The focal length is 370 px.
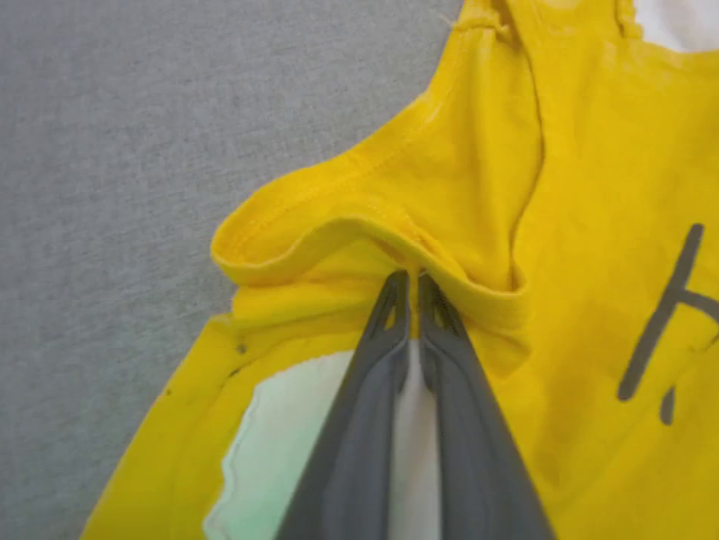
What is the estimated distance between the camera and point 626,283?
102mm

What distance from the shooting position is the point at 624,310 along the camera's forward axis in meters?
0.099

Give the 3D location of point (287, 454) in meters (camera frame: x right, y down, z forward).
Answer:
(-0.018, 0.048, 0.099)

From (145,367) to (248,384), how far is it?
0.094 ft

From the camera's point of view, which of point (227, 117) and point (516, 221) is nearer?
point (516, 221)

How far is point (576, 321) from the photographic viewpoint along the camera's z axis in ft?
0.333

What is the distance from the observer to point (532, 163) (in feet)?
0.384

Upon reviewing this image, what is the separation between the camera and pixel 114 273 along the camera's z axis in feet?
0.381

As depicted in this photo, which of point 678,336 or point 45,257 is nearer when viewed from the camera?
point 678,336

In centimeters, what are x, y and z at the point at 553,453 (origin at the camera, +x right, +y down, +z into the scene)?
(4.9, 4.7, 8.9)

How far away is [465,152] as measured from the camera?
0.118 meters

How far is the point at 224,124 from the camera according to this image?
0.131m

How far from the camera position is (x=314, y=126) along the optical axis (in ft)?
0.421

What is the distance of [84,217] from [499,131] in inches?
5.46

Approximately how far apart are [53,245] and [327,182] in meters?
0.086

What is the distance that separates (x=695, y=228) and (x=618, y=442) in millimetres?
72

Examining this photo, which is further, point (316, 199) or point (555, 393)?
point (316, 199)

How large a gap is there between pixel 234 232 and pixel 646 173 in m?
0.138

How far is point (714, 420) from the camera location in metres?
0.091

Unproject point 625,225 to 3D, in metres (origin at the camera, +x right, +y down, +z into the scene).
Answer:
(0.086, -0.014, 0.108)

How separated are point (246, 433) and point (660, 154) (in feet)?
0.524
